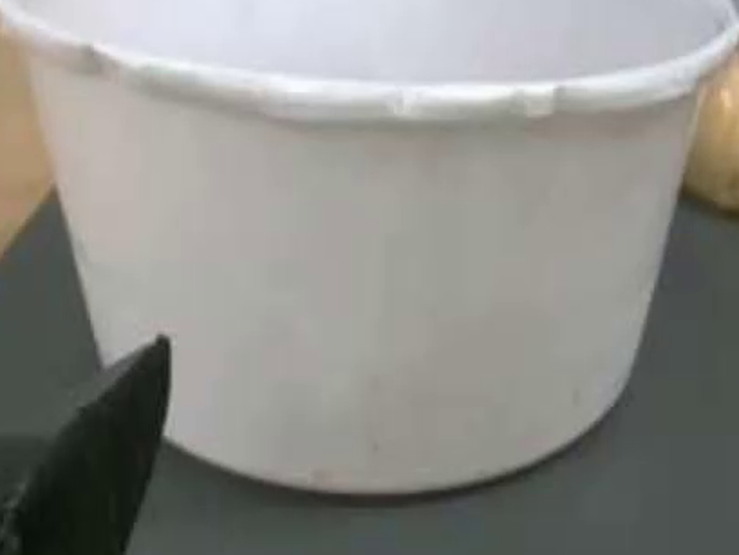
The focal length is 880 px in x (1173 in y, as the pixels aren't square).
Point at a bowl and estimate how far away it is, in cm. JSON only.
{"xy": [365, 212], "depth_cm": 20.0}
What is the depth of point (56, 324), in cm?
30.9
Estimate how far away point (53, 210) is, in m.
0.39
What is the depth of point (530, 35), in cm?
35.6
